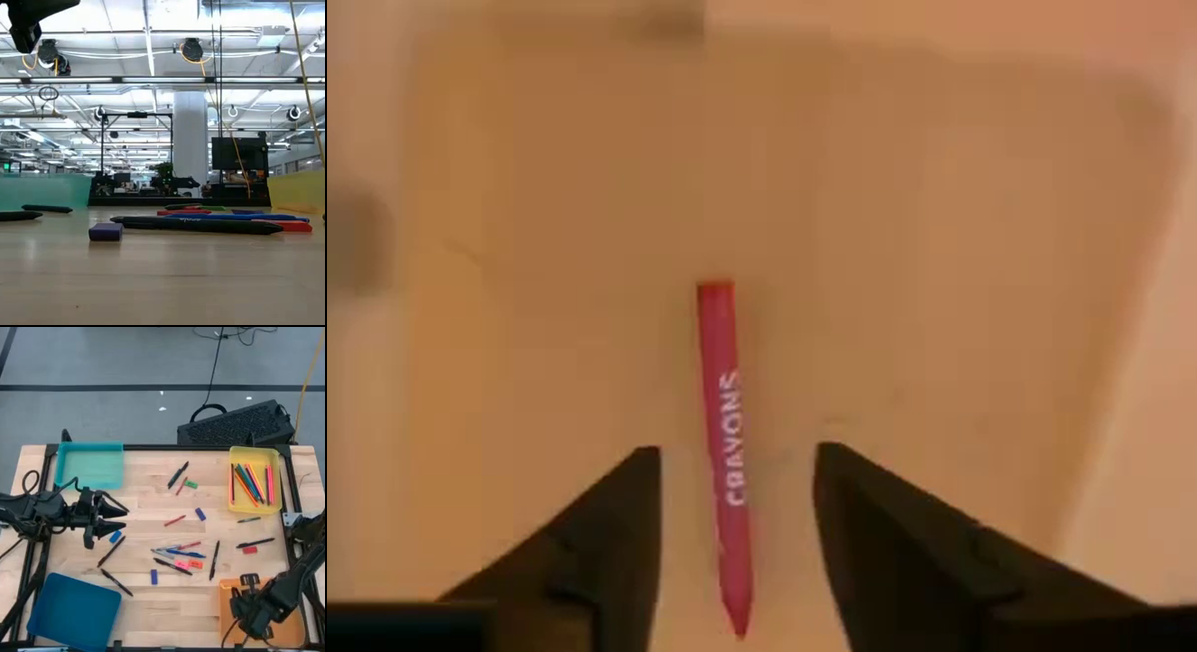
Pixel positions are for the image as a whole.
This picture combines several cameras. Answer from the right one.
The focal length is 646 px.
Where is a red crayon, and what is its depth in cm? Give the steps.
Position in the image: (723, 446)
Edge pixels: (714, 281), (739, 637)
Size in the image = √((739 - 714)² + (637 - 281)²) = 357 px
Physical size ≈ 8.2 cm
Distance = focal length · physical size / size in the image = 646 · 8.2 / 357 = 14.8 cm
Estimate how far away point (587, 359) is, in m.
0.145
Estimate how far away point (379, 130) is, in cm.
13.7
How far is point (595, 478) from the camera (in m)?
0.152
